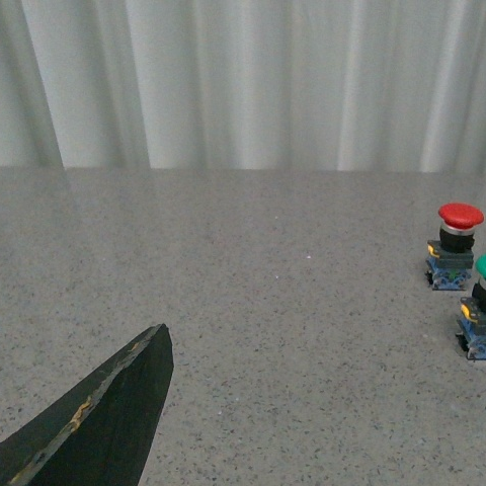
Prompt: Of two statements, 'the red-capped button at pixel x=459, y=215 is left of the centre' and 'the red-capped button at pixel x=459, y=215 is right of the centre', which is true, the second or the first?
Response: the second

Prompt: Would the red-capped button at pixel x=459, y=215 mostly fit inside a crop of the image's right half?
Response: yes

